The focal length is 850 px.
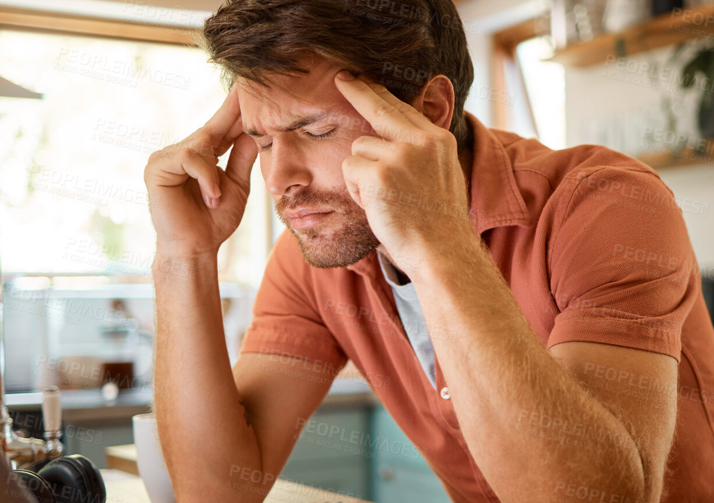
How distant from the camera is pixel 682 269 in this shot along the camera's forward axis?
0.99 meters

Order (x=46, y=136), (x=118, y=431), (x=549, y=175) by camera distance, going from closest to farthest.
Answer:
(x=549, y=175), (x=118, y=431), (x=46, y=136)

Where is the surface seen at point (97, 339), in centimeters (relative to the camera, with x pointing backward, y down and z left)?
(-383, 40, 118)

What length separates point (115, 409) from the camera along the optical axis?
2724 mm

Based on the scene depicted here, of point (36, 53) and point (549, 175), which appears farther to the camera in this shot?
point (36, 53)

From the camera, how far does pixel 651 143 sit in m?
3.16

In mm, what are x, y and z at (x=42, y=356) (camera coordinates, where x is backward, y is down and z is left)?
(-3656, 456, 1369)

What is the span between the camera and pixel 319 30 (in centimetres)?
110

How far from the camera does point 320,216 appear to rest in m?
1.16

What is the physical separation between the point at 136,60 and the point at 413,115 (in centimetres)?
333

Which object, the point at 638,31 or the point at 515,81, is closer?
the point at 638,31

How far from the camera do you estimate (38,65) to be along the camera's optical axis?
3.84m

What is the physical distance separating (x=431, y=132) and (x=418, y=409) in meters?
0.49

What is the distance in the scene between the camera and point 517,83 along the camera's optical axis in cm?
424

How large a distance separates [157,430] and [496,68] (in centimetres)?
337

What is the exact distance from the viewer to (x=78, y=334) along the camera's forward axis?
380 centimetres

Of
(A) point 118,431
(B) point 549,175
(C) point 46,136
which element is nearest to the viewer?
(B) point 549,175

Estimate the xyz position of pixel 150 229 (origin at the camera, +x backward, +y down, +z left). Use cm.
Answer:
(-392, -10, 96)

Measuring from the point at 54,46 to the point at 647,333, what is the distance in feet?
11.7

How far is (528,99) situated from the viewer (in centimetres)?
422

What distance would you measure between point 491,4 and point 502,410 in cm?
354

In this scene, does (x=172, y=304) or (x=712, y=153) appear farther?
(x=712, y=153)

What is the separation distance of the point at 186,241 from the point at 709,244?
7.92ft
